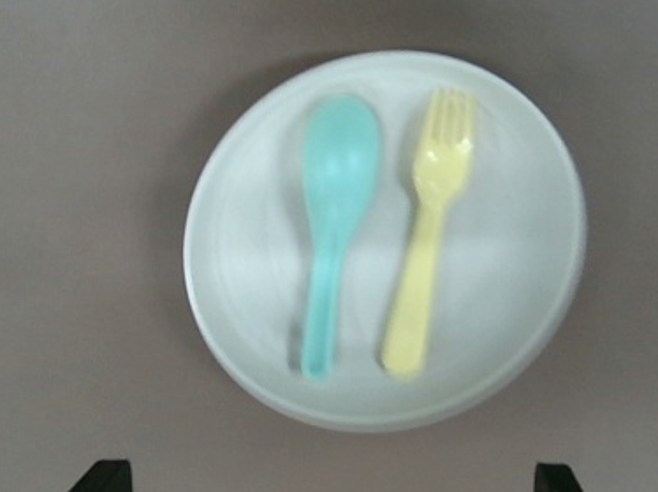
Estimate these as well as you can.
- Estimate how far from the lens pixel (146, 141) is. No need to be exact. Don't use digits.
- Three hundred twenty-six millimetres
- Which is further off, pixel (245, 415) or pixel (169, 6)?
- Pixel (245, 415)
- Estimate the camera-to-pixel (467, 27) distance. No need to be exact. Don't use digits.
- Three hundred twenty-three millimetres
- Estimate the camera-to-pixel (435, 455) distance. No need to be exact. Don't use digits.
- Four hundred fifteen millimetres
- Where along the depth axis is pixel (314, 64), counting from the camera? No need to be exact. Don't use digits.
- Three hundred twenty-two millimetres
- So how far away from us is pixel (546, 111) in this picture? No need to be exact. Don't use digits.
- Three hundred forty-four millimetres
